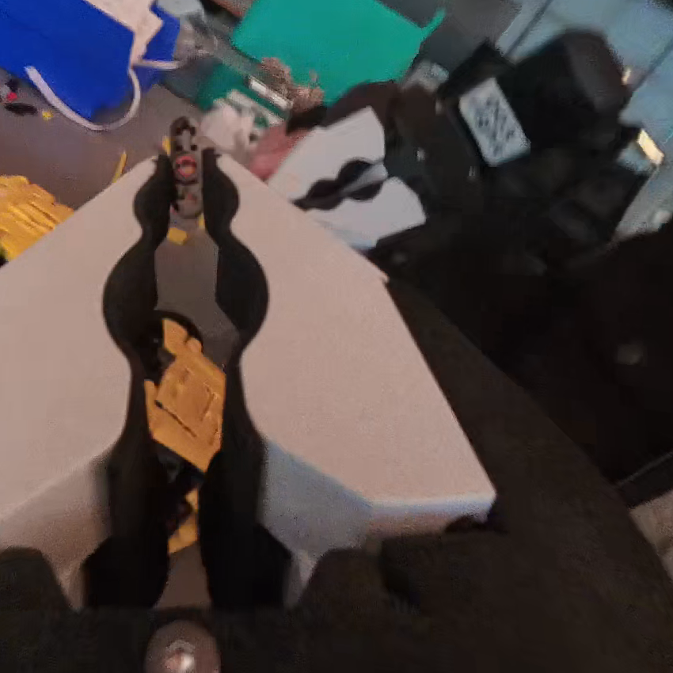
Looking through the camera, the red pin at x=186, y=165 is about 12.9 centimetres away.
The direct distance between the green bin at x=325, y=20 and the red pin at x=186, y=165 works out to 144.4 centimetres.
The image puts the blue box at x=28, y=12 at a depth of 49.8 centimetres.
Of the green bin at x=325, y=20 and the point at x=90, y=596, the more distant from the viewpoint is the green bin at x=325, y=20.
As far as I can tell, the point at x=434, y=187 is 32.9 centimetres from the camera.
